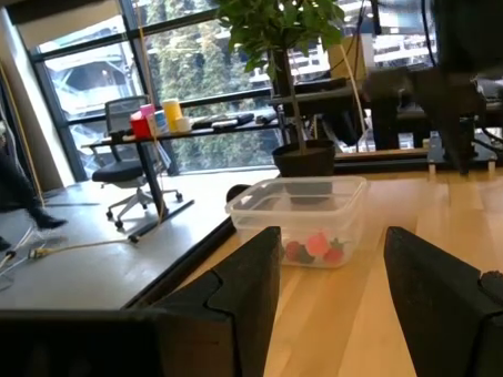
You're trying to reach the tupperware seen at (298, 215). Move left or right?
left

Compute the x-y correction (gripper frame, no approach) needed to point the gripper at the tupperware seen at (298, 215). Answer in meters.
left 0.017; down 0.127

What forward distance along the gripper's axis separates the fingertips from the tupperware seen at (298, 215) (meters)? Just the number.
0.287

